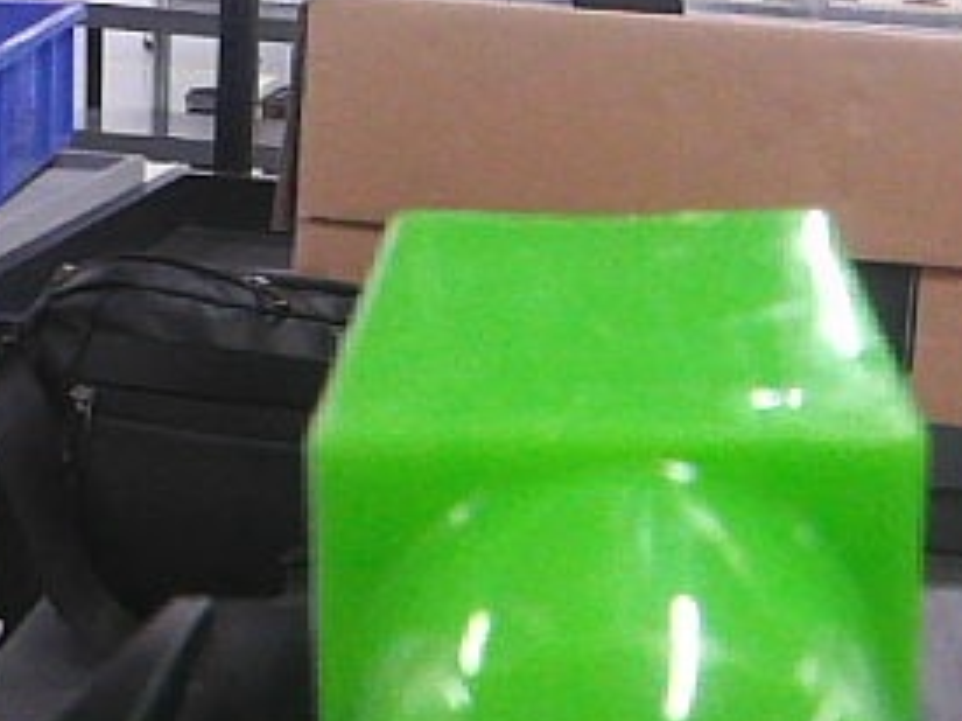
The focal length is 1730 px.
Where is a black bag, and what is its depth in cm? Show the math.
Position in the image: (138, 414)
Edge pixels: (94, 643), (167, 261)
Apparent size = √((167 − 94)² + (643 − 261)²) = 389 px
Physical size ≈ 18.0 cm
Depth = focal length × physical size / apparent size = 1730 × 18.0 / 389 = 80.1 cm
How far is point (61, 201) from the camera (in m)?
1.659
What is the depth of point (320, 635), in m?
0.086
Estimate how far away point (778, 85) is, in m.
0.944
